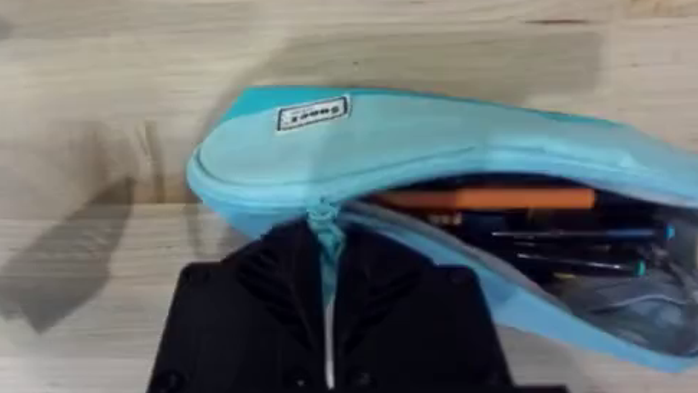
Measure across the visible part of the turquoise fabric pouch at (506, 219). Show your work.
Real size ≈ 22.4 cm
Opposite edges: (192, 158), (695, 256)
Size in the image = sqrt((695 - 192)^2 + (256 - 158)^2) = 512 px
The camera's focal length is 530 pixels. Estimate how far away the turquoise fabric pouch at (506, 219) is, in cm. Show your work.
Distance from the camera = focal length * real size / size in the image = 530 * 22.4 / 512 = 23.2 cm
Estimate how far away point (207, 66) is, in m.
0.278
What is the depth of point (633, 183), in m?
0.190
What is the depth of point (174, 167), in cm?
28.7
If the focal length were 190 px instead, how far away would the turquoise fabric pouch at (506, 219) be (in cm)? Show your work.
Distance from the camera = focal length * real size / size in the image = 190 * 22.4 / 512 = 8.3 cm
